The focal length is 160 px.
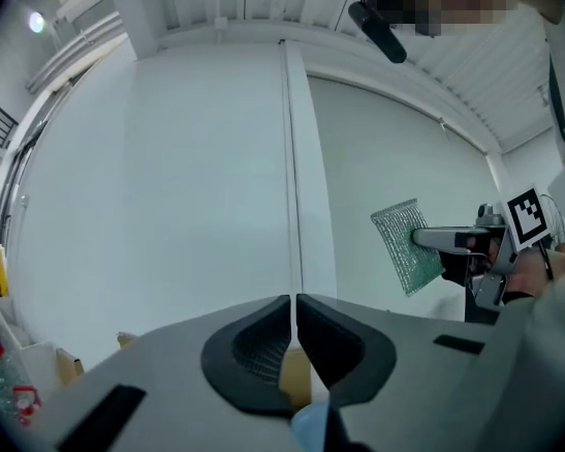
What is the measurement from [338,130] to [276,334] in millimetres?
1071

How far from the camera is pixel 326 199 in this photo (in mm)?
480

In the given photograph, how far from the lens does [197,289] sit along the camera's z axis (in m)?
0.410

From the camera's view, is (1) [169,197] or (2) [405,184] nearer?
(1) [169,197]

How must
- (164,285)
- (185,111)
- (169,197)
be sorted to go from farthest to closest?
(185,111) → (169,197) → (164,285)

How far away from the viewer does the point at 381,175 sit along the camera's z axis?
817mm

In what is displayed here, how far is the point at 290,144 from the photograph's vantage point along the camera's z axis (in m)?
0.550

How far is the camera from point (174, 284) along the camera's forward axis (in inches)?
15.75

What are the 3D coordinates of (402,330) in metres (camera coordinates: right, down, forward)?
(0.047, 0.043, 0.046)

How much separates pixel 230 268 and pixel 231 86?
0.866m

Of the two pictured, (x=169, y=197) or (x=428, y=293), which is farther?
(x=428, y=293)

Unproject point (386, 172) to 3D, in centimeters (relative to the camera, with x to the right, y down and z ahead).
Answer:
(64.9, -33.4, 82.7)

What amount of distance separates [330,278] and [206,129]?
716 mm

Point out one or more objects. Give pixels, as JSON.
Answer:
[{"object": "plate", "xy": [306, 428]}]

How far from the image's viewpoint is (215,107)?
0.576m

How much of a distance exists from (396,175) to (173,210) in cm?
118.5

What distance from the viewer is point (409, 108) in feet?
3.448

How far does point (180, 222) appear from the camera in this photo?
451 mm
